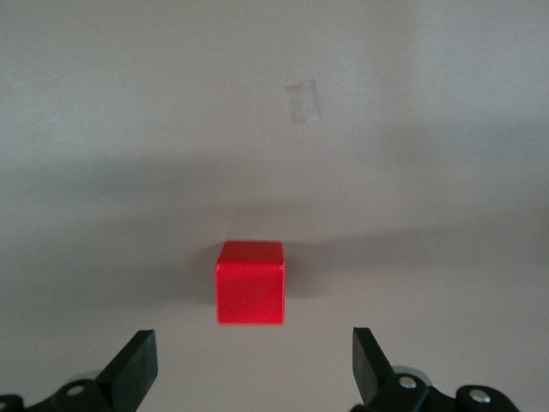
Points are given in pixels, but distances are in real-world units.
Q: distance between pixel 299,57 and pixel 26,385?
Roughly 37.2 cm
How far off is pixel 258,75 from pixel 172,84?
Roughly 6.4 cm
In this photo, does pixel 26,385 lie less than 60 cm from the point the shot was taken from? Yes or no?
Yes
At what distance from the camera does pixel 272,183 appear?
Roughly 26.6 cm
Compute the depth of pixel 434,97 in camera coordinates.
Roughly 25.4 cm
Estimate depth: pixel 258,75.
Roughly 24.6 cm
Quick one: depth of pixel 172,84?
Roughly 24.6 cm
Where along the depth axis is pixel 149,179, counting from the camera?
Roughly 26.2 cm
